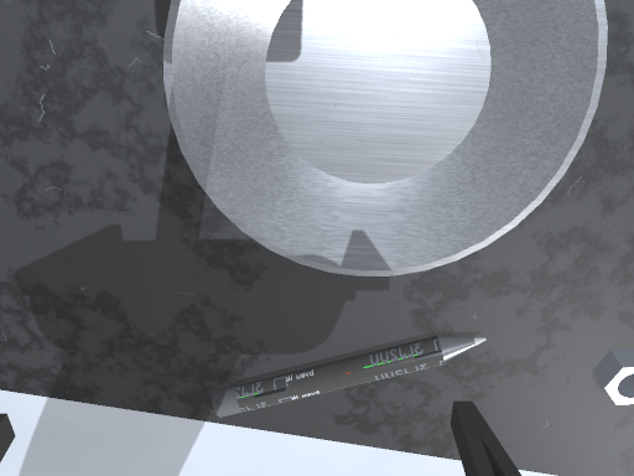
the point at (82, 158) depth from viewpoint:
0.237 metres
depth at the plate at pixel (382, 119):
0.224 metres
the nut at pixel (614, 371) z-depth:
0.276 metres
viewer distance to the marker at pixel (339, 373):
0.276 metres
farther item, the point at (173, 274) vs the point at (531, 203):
the point at (173, 274)
